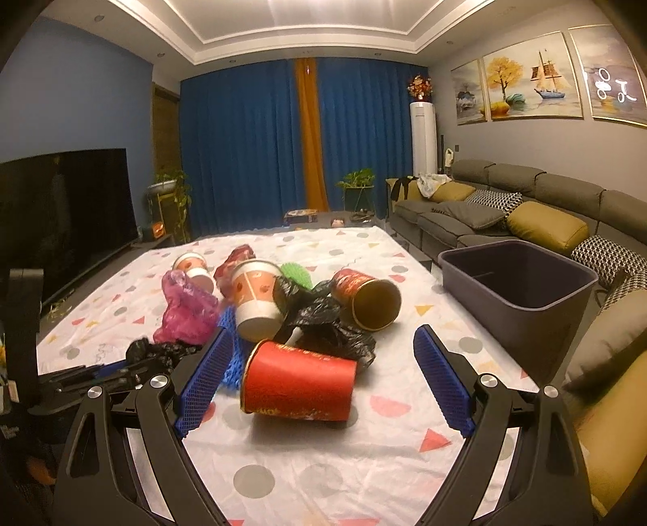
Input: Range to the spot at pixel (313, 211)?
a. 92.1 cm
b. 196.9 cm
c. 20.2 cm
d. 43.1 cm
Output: b
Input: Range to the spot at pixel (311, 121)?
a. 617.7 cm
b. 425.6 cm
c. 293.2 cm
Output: c
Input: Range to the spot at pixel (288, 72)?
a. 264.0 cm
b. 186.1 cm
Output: a
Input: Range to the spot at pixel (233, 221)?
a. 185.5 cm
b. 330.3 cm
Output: b
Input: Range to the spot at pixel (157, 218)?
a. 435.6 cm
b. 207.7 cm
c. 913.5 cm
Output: b
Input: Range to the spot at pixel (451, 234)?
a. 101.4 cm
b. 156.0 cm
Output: b
